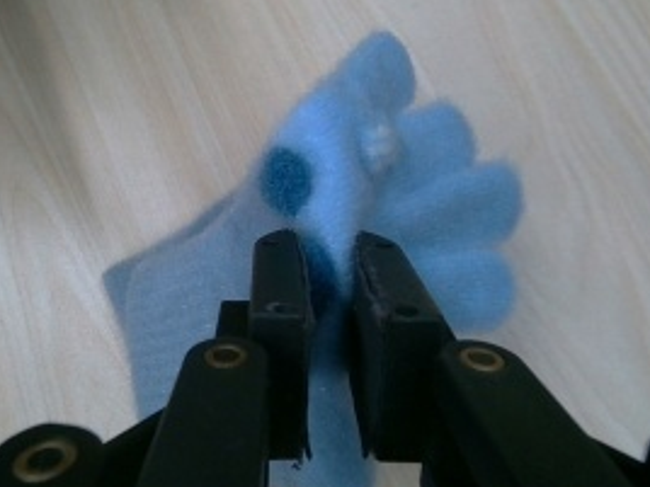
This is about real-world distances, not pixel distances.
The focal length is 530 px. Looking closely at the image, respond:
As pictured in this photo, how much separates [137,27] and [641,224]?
0.670 feet

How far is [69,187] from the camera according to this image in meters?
0.191

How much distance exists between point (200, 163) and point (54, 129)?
60 millimetres

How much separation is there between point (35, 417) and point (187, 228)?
0.280 feet

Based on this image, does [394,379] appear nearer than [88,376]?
Yes

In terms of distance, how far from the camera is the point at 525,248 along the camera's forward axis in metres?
0.196

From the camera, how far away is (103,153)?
0.637 feet

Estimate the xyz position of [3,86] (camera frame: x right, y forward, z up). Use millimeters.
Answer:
(-129, 197, 63)

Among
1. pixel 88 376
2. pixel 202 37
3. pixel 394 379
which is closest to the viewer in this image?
pixel 394 379

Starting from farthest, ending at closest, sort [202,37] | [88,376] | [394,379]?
[202,37] > [88,376] > [394,379]

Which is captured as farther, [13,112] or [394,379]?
[13,112]

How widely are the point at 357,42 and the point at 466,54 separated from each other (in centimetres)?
4.2

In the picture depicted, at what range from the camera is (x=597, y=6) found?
0.214 m

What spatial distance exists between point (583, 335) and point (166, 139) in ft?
0.543

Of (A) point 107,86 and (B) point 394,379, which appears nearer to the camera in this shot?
(B) point 394,379

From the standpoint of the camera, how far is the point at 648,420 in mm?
188

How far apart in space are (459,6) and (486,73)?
30mm

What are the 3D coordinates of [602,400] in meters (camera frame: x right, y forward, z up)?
(0.092, 0.188, -0.053)

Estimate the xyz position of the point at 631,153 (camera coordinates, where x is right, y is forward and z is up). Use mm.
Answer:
(111, 204, 33)

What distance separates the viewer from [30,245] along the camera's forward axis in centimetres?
18.6

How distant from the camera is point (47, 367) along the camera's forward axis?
17.9 centimetres

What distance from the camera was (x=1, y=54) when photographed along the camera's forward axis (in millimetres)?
199

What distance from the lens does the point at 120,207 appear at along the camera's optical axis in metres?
0.191
